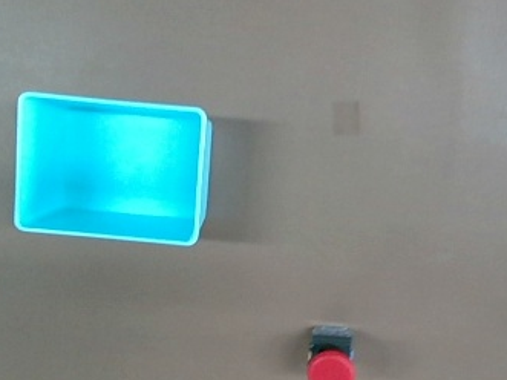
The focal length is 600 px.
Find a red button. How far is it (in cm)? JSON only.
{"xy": [330, 368], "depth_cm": 49.1}
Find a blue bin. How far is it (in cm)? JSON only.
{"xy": [107, 169], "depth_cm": 53.5}
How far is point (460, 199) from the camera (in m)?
0.546
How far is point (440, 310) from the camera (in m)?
0.559
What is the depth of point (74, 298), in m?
0.548
